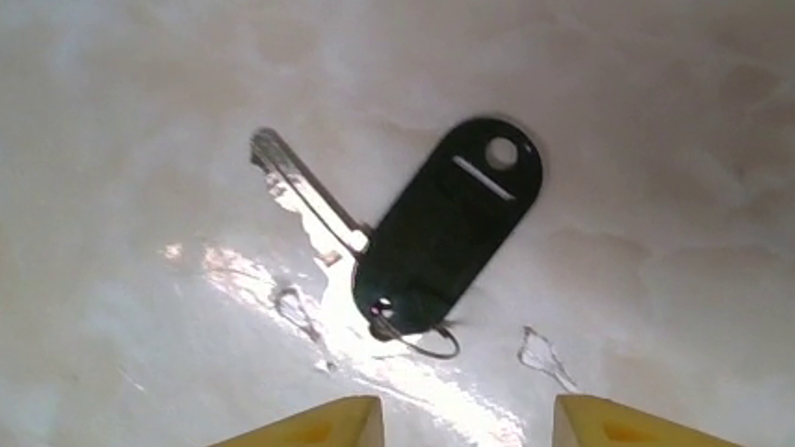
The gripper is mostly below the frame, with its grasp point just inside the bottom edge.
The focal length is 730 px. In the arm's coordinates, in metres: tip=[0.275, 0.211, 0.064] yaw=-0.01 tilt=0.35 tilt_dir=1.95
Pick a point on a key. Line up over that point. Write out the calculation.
Key: at (448, 223)
Spot straight below the gripper: (504, 295)
Gap right in the picture ≈ -0.011 m
Gap up in the picture ≈ 0.015 m
Picture right, in the arm's axes = (cos(yaw), sin(yaw)) = (cos(-0.01), sin(-0.01)) = (1.000, -0.010)
Picture up, in the arm's axes = (-sin(yaw), cos(yaw)) = (0.010, 1.000)
Move = gap right · picture right + gap up · picture up = -0.011 · (1.000, -0.010) + 0.015 · (0.010, 1.000) = (-0.011, 0.015) m
Target = tip + move = (0.275, 0.211) + (-0.011, 0.015) = (0.264, 0.226) m
Distance to move = √((-0.011)² + 0.015²) = 0.019 m
Lined up before moving (within 0.02 m)? 0.019 < 0.02, so yes
